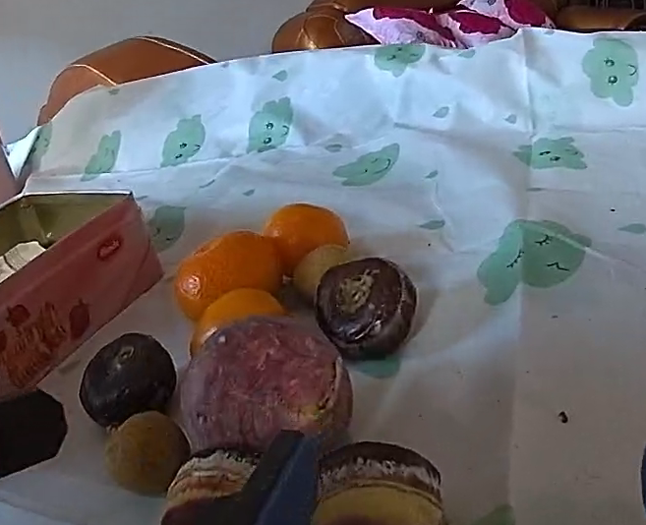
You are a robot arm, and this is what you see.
Question: How much distance lies between the surface at <641, 21> and the surface at <157, 270>, point to point? [cm] Digits only.
Answer: 364.8

Question: What's the camera depth reading for the surface at <157, 270>? [cm] Digits only.
Answer: 32.6

Question: The surface at <1, 100> — depth? [cm] Digits only.
Answer: 221.4

Question: Looking at this photo, what's the depth of the surface at <572, 306>? [cm] Digits only.
Answer: 21.3

Question: Say the depth of the surface at <297, 253>. [cm] Digits only.
Answer: 26.8

